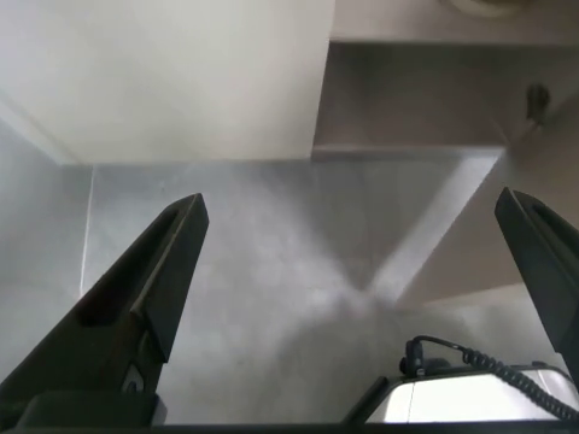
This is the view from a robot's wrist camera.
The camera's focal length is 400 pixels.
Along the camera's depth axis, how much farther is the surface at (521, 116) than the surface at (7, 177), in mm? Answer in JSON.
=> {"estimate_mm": 97}
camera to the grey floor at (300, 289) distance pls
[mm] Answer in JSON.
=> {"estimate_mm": 755}
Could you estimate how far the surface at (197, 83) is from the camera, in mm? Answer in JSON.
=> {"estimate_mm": 499}
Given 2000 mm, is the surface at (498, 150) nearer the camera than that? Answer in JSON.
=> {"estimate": true}
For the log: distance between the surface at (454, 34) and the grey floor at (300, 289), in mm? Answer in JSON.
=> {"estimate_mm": 500}
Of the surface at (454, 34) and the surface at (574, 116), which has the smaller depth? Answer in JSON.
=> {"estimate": "surface at (454, 34)"}
